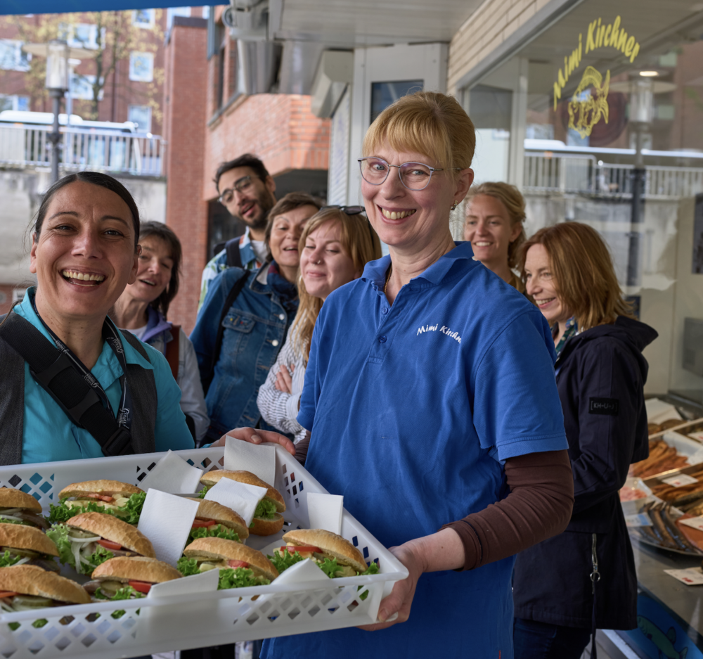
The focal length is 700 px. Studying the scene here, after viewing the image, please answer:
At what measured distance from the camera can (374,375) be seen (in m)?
1.84

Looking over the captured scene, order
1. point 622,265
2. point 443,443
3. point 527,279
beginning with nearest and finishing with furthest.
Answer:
point 443,443
point 527,279
point 622,265

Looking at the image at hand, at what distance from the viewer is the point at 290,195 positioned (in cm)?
432

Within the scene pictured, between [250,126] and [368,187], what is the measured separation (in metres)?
15.3

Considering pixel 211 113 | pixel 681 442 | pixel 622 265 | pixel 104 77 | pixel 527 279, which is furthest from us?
pixel 104 77

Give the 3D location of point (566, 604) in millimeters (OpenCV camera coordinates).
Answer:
(857, 1097, 2791)

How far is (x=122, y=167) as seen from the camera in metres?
22.6

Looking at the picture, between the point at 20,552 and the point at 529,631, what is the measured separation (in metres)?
2.08

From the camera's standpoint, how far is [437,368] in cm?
173

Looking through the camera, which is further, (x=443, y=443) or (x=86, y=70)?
(x=86, y=70)

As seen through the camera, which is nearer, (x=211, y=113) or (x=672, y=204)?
(x=672, y=204)

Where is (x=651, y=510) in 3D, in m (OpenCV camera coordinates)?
(1.88, 1.13, 4.38)

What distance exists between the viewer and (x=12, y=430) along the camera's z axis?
2.00 metres

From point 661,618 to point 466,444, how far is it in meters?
2.81

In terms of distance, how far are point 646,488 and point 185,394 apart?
2981 millimetres

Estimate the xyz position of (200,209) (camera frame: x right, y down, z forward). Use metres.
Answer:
(-4.65, -3.71, 21.59)

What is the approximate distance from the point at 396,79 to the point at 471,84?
143cm

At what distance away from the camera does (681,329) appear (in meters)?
4.58

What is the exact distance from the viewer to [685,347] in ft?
14.7

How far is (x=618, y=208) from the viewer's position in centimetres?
574

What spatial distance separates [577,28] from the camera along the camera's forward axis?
465cm

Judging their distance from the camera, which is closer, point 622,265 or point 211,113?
point 622,265

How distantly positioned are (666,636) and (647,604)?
25 cm
